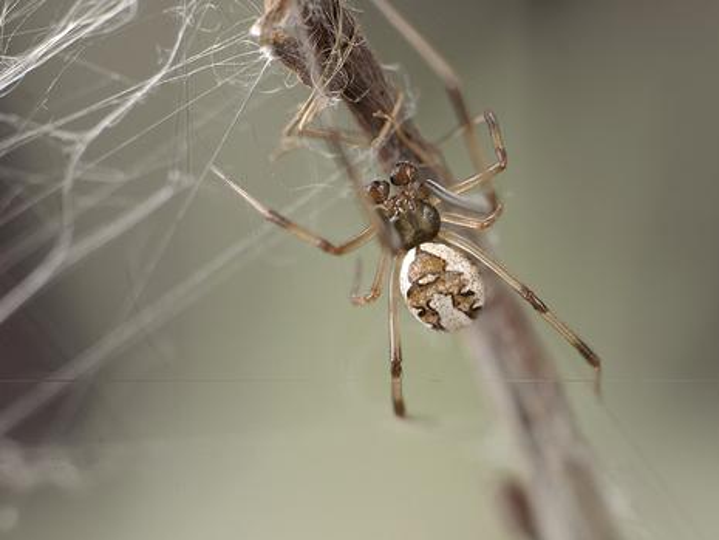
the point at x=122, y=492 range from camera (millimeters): 32
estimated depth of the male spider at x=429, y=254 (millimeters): 31
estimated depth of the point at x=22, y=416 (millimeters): 29
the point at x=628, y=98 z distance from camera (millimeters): 39
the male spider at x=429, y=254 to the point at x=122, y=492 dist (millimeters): 10
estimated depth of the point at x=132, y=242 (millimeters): 32
